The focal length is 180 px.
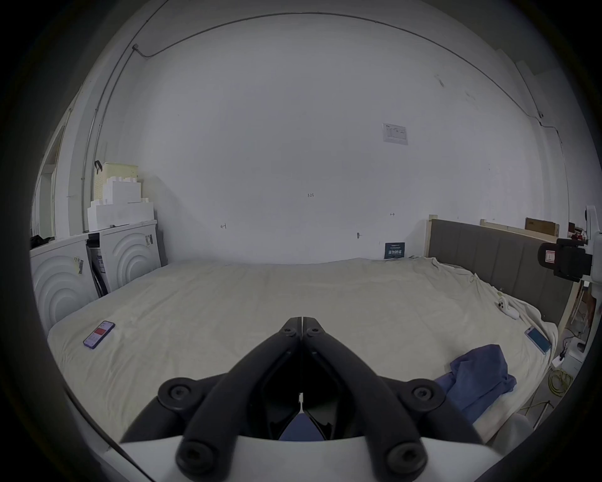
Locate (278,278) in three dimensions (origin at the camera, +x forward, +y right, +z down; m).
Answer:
(0.902, -0.118, 0.193)

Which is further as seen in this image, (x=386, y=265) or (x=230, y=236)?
(x=230, y=236)

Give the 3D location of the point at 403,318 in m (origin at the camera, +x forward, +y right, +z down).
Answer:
(0.509, 0.347, 0.262)

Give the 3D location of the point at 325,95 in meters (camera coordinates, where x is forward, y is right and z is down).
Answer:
(1.014, 0.176, -1.076)

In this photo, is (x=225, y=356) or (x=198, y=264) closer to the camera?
(x=225, y=356)

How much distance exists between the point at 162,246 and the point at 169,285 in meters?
0.756

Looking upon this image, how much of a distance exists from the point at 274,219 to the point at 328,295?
67.8 centimetres

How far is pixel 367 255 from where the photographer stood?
1.236m

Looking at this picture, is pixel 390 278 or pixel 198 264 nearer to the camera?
pixel 390 278

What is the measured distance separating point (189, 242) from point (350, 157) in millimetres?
1366

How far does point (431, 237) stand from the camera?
3.543 ft

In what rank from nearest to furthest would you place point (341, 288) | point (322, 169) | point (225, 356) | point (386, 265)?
1. point (225, 356)
2. point (341, 288)
3. point (386, 265)
4. point (322, 169)

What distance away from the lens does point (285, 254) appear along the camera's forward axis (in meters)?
1.239

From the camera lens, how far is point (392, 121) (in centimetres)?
104.2

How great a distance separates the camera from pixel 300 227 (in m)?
1.205

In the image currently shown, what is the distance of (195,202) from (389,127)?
157.8cm

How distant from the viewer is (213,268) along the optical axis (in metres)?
1.035

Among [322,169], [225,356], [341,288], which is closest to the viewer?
[225,356]

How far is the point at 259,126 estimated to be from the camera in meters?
1.073

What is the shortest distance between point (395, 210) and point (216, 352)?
132.5 cm

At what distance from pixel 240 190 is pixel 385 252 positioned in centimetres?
114.5

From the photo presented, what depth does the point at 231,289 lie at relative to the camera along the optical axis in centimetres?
76.5

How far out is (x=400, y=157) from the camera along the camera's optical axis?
43.31 inches
